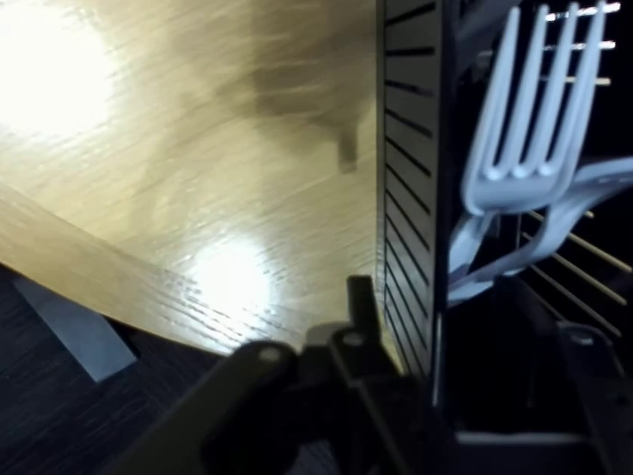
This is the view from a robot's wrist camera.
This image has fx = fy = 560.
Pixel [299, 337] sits 24.7 cm from the camera.
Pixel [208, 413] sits 9.9 cm from the camera.
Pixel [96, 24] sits 20.1 cm from the camera.
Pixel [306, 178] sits 22.6 cm from the camera.
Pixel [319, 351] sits 12.7 cm from the camera.
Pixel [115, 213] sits 22.2 cm from the camera.
